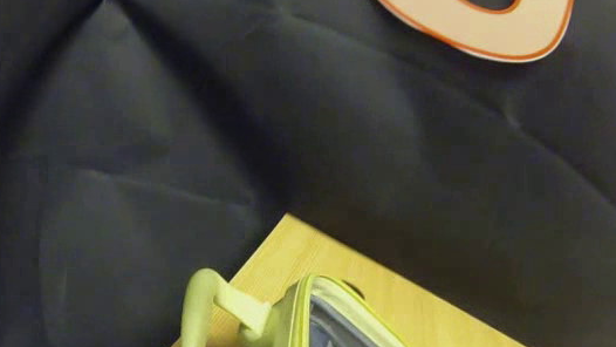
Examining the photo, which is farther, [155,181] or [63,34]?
[155,181]

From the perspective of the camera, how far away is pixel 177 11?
0.464 m

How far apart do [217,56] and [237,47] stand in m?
0.032

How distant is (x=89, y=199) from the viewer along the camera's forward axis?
491 millimetres

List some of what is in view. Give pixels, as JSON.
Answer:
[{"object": "pale yellow-green loop handle", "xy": [198, 317]}]

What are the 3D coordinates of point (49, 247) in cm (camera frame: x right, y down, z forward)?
(-39.9, 12.9, 46.7)

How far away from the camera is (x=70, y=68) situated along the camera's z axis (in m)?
0.421

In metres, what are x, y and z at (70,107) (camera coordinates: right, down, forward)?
(-0.320, -0.116, 0.435)

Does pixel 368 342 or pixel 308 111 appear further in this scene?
pixel 308 111

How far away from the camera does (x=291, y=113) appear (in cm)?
50.4

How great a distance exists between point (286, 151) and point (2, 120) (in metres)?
0.390

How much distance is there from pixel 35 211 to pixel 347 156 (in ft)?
1.541

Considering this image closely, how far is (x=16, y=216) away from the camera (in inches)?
16.18

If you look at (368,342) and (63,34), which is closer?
(368,342)

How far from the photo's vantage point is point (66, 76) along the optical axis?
0.418 meters

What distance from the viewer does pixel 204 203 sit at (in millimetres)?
554

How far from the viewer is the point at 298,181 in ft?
1.821

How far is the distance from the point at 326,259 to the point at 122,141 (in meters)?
0.352
